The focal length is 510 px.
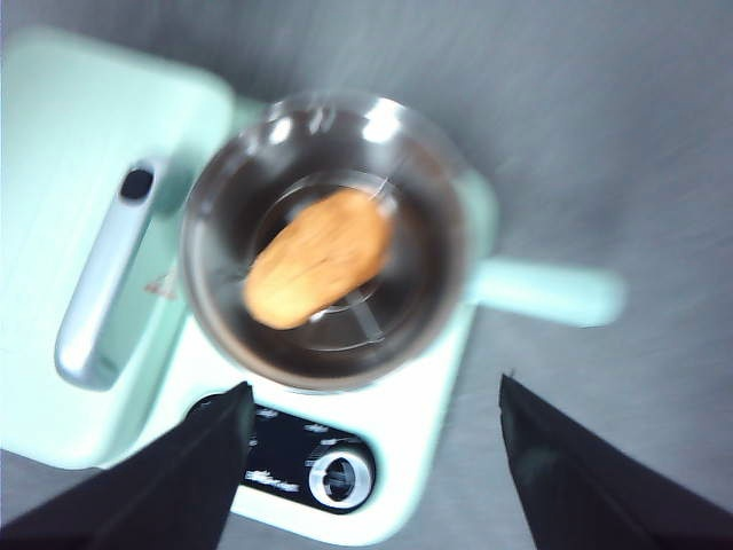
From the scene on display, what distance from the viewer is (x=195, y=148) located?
0.312m

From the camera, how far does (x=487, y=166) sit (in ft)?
1.375

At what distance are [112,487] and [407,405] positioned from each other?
0.269 meters

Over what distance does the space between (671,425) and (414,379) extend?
0.206 meters

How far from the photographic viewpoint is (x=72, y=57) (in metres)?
0.330

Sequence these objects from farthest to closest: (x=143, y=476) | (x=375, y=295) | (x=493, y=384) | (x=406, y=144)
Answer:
(x=493, y=384), (x=375, y=295), (x=406, y=144), (x=143, y=476)

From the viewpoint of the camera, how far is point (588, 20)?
0.435 m

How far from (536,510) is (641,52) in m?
0.445

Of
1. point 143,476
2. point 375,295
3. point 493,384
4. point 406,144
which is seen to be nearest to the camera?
point 143,476

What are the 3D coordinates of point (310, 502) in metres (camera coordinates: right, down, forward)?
(-0.041, 0.143, 0.324)

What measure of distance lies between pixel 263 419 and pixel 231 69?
0.286 metres

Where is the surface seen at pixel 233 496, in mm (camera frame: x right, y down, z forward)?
(-30, 47, 110)

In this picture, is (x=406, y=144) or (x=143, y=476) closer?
(x=143, y=476)

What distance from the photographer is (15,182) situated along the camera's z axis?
12.59 inches

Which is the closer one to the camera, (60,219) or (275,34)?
(60,219)

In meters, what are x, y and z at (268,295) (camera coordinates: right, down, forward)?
(-0.055, 0.011, 0.267)

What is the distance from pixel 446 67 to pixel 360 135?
204mm

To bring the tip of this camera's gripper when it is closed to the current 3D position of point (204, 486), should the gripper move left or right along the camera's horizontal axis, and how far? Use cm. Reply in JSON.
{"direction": "left", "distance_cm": 3.2}

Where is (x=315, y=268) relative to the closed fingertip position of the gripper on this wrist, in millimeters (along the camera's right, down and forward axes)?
(-32, -32, 142)

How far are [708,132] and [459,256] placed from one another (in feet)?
0.970

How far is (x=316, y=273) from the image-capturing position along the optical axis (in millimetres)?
265

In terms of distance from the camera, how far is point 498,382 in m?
0.393

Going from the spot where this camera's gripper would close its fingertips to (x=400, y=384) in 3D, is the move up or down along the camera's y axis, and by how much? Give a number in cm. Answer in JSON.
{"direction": "down", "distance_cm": 4.3}

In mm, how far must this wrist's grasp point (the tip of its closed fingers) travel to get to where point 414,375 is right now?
219

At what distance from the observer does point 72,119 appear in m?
0.323

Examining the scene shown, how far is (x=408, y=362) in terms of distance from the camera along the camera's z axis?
0.255 meters

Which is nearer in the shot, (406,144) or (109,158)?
(406,144)
